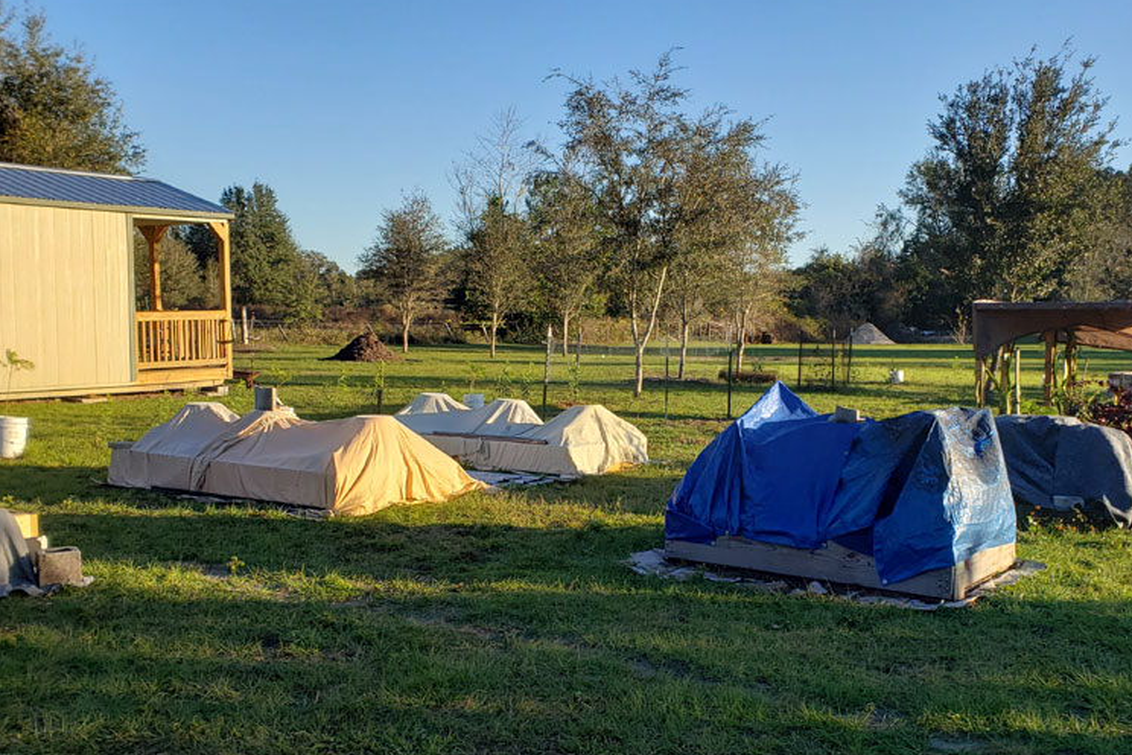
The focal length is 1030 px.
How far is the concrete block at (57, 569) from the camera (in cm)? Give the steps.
Endpoints: (37, 566), (82, 566)
Real size ≈ 31.0 cm
Size in the image = 82 − 37 = 45 px
Distance = focal length × real size / size in the image = 1030 × 31.0 / 45 = 709.6 cm
